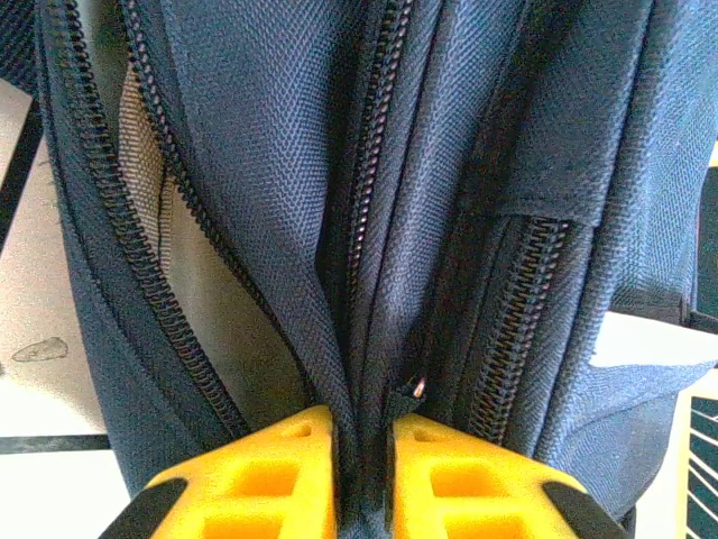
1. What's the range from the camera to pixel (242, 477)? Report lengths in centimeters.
roughly 7.0 cm
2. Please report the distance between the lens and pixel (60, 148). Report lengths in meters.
roughly 0.081 m
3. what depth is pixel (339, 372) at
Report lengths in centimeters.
roughly 8.9 cm
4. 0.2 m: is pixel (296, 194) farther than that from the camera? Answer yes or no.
no
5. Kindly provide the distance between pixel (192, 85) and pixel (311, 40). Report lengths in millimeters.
roughly 23 mm
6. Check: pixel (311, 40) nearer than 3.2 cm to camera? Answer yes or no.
no
